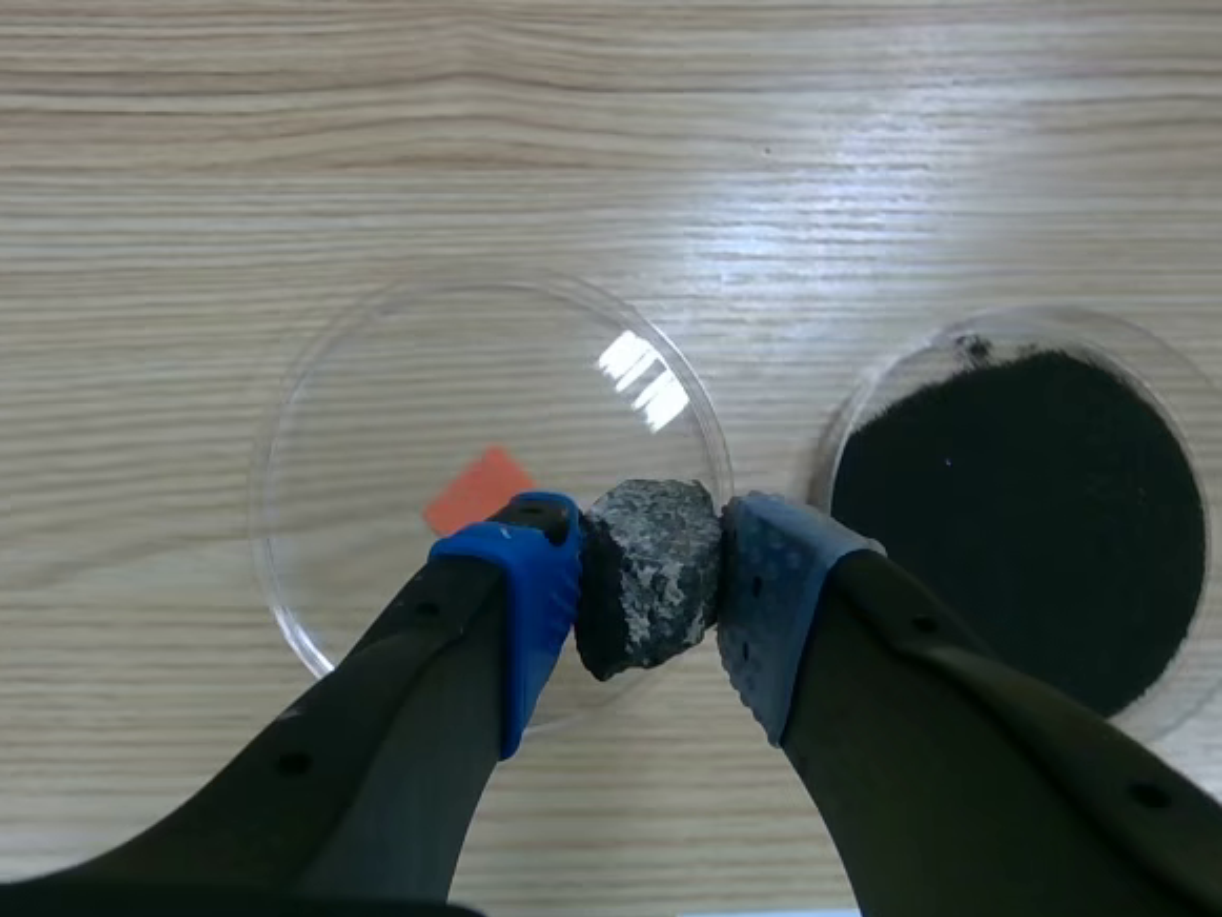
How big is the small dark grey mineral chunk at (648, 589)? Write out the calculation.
True size ≈ 3.3 cm
Edges: (644, 668), (655, 481)
Size in pixels = sqrt((655 - 644)^2 + (668 - 481)^2) = 187 px
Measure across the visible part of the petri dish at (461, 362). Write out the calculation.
True size ≈ 9.6 cm
Edges: (252, 526), (672, 343)
Size in pixels = sqrt((672 - 252)^2 + (526 - 343)^2) = 458 px
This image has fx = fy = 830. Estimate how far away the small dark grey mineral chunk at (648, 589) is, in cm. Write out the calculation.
Distance from the camera = focal length * true size / size in pixels = 830 * 3.3 / 187 = 14.6 cm
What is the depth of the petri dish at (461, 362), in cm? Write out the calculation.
Distance from the camera = focal length * true size / size in pixels = 830 * 9.6 / 458 = 17.4 cm
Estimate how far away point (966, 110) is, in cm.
18.6
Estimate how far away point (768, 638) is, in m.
0.128
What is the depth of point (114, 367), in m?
0.170
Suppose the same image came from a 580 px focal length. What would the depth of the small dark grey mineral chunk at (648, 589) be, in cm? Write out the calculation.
Distance from the camera = focal length * true size / size in pixels = 580 * 3.3 / 187 = 10.2 cm
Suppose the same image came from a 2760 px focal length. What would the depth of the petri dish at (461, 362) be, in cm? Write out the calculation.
Distance from the camera = focal length * true size / size in pixels = 2760 * 9.6 / 458 = 57.9 cm
